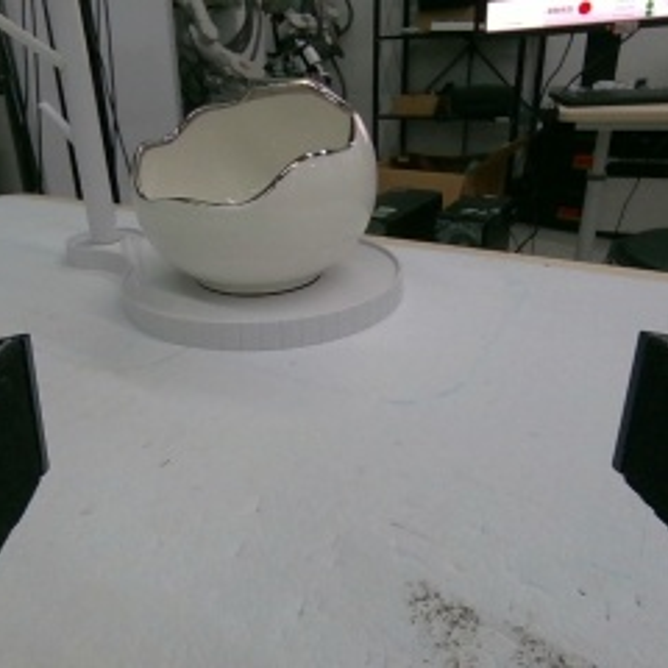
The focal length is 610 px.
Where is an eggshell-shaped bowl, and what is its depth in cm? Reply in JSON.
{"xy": [218, 185], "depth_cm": 36.6}
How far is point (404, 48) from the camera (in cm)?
289.4
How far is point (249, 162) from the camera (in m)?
0.37
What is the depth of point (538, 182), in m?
2.23
